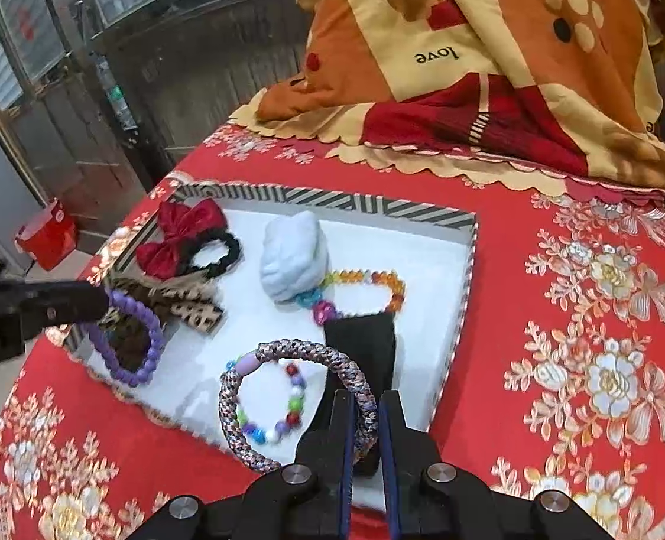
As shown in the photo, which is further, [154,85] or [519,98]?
[154,85]

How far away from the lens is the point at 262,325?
0.944 feet

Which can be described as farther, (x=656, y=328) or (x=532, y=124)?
(x=532, y=124)

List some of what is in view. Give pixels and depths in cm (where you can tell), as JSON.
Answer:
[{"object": "patterned orange blanket", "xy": [503, 38], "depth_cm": 35.2}, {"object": "purple bead bracelet", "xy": [133, 340]}, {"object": "braided grey-and-pink bracelet", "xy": [296, 399]}]

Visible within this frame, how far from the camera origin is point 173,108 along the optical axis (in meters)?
0.974

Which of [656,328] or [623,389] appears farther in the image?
[656,328]

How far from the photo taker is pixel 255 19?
0.658m

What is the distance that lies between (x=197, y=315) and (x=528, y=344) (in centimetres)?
26.4

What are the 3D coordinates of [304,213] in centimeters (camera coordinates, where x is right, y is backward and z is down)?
(-2.4, -31.7, -5.0)

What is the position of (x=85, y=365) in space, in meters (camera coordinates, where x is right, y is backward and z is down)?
(-0.237, -0.280, 0.082)

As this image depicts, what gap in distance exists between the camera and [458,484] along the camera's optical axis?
0.206ft

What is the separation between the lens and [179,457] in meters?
0.227

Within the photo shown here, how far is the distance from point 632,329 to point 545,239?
0.117 metres

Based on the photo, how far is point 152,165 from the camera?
1204mm

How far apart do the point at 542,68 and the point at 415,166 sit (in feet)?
0.696

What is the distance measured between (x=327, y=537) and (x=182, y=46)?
41.22 inches

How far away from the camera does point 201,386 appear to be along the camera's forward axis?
0.261 meters

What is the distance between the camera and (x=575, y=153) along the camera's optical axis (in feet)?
1.125
